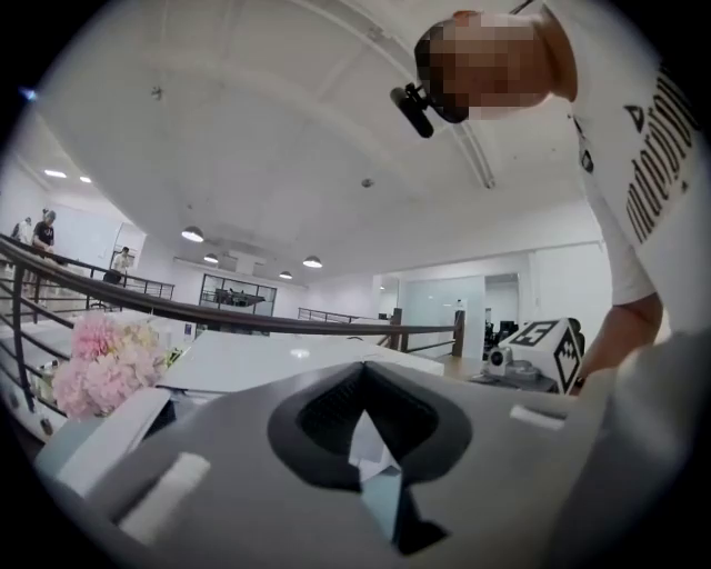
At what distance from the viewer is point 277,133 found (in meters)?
2.040

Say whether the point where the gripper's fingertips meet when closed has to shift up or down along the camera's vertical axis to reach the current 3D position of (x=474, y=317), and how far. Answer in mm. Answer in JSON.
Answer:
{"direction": "down", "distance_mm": 918}

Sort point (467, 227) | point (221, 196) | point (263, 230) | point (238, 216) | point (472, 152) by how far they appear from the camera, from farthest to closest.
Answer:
point (263, 230)
point (238, 216)
point (221, 196)
point (467, 227)
point (472, 152)

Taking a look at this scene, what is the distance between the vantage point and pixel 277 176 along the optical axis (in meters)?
3.032

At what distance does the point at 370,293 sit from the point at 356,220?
2152 mm

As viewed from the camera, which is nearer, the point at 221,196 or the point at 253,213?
the point at 221,196

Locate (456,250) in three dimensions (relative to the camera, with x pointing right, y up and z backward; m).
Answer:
(1.772, 0.556, -2.765)

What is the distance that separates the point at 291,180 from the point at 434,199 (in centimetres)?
312.9

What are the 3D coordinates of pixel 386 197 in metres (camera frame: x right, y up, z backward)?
(0.616, 1.886, -3.493)

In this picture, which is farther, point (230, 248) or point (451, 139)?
point (230, 248)

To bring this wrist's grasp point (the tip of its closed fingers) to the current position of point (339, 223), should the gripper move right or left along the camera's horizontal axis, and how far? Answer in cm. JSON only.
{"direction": "left", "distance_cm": 58.9}

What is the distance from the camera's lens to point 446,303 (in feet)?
14.801

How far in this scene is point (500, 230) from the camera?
217.6cm

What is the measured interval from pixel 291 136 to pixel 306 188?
1335 millimetres

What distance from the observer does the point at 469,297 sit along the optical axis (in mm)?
4087

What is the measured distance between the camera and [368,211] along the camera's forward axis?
4129 millimetres

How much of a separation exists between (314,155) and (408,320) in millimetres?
5105

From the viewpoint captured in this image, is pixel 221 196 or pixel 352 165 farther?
pixel 221 196

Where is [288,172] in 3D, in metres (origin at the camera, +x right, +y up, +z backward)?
(-1.451, 2.241, -2.949)

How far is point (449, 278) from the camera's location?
443.0 cm

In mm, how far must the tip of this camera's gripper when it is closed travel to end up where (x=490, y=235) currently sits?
3205

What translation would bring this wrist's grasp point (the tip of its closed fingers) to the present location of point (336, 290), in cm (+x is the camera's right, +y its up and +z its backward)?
(-79.5, -27.9, -567.8)

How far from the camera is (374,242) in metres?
4.360

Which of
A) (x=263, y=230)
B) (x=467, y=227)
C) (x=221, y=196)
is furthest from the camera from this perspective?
(x=263, y=230)

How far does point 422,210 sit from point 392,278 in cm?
239.2

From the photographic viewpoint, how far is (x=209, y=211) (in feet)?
12.538

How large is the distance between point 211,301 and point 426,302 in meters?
7.806
